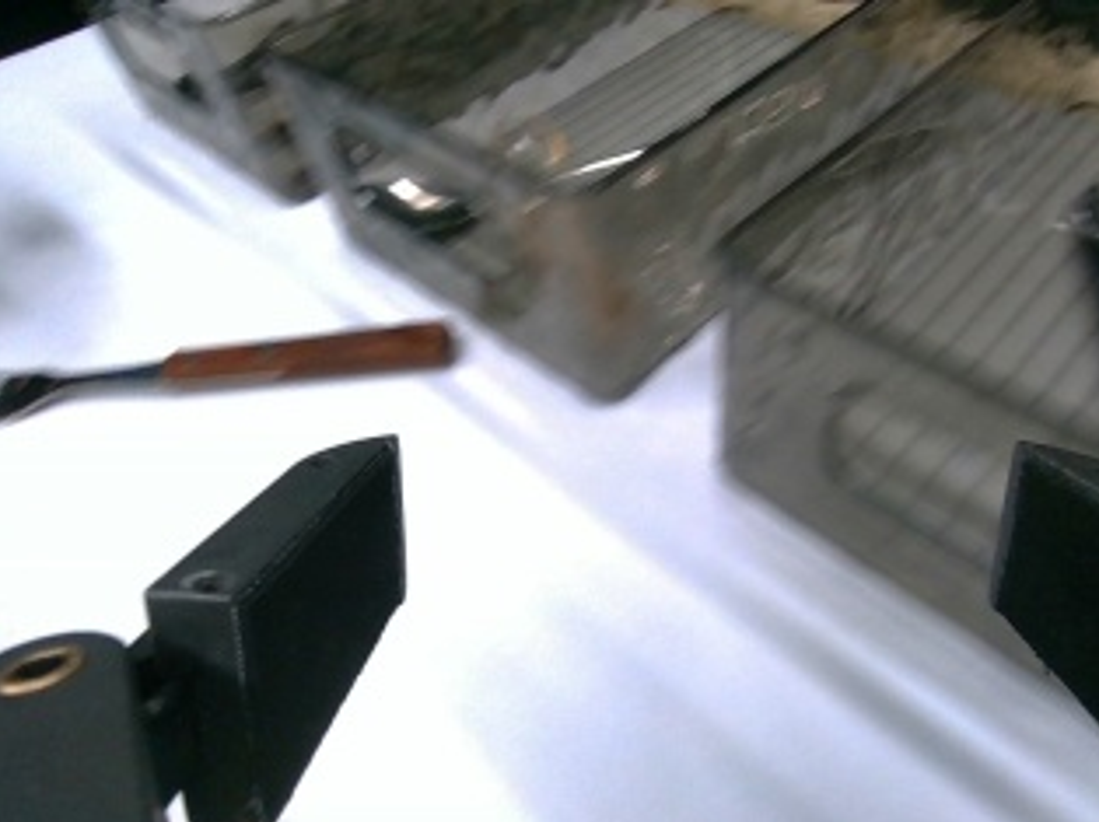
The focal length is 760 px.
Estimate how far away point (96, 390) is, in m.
0.26
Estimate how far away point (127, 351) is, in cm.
27.4
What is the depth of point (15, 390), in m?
0.26
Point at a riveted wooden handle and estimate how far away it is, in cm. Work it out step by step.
Pixel: (393, 348)
Edges: (161, 365), (451, 344)
Size in pixels = sqrt((451 - 161)^2 + (365 - 344)^2) = 291 px
Real size ≈ 9.9 cm
Depth = focal length * real size / size in pixels = 760 * 9.9 / 291 = 25.9 cm
